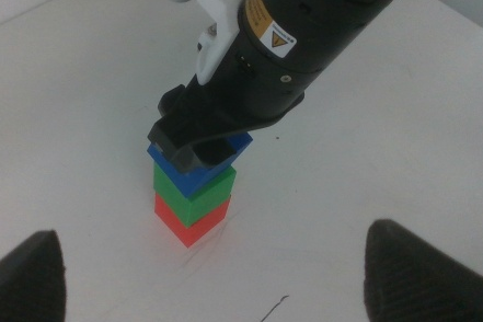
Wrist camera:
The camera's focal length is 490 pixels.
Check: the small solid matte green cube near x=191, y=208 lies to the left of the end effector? yes
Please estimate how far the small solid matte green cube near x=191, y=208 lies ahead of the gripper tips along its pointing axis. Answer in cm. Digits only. 24.4
